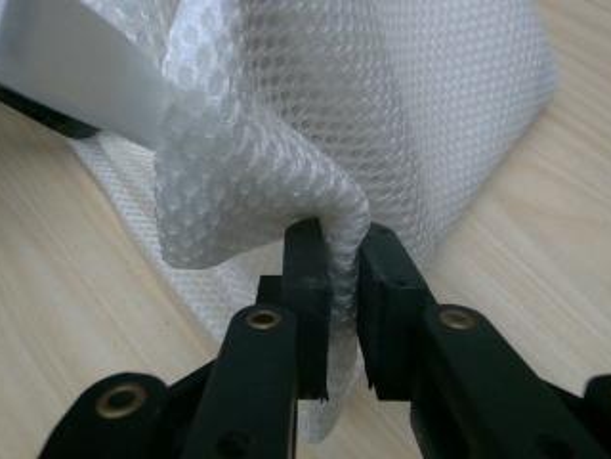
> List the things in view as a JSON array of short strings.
["white mesh fabric", "black gripper fingers", "white and black object", "light wood-grain surface"]
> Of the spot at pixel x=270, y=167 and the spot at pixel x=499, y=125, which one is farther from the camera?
The spot at pixel x=499, y=125.
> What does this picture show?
A black two-fingered gripper is pinching a fold of white mesh fabric that lies on a light wood-grain surface, with part of a white and black object at the upper left.
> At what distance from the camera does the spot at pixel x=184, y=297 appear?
7.1 inches.
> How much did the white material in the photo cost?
I can't tell from the photo how much it cost.
